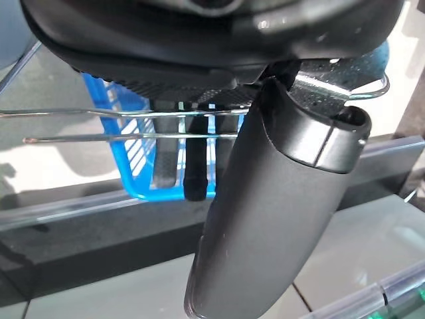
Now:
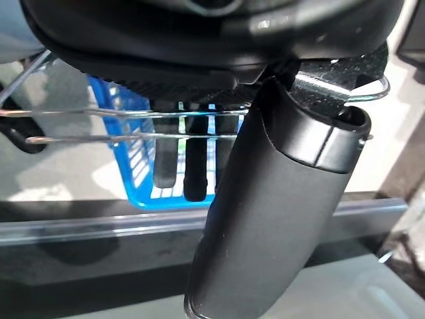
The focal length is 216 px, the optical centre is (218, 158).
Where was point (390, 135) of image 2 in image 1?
[402, 75]
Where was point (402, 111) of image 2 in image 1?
[411, 47]
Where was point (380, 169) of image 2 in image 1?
[395, 111]
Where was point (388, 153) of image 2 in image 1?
[402, 93]
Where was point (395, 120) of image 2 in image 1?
[405, 58]
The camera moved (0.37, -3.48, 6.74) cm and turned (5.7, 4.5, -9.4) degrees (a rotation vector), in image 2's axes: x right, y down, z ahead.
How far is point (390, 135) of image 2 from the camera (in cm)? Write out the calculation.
Same point in image 1: (402, 75)
Lens distortion: small
With the camera's turn undone = (402, 75) rotated by (-5.7, -4.5, 9.4) degrees = (379, 130)
Shift in x = 379 − 390 = -11 px
Pixels from centre = 379 − 218 = 161 px
Depth = (focal length × move right − pixels from centre × move ahead) / shift = (216 × 0.37 − 161 × 6.74) / (-11) = (79.92 − 1085.14) / (-11) = -1005.22 / (-11) = 91.4 cm
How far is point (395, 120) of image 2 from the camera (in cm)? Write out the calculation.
Same point in image 1: (405, 58)
Lens distortion: small
With the camera's turn undone = (405, 58) rotated by (-5.7, -4.5, 9.4) degrees = (383, 115)
Shift in x = 383 − 395 = -12 px
Pixels from centre = 383 − 218 = 165 px
Depth = (focal length × move right − pixels from centre × move ahead) / shift = (216 × 0.37 − 165 × 6.74) / (-12) = (79.92 − 1112.1) / (-12) = -1032.18 / (-12) = 86.0 cm
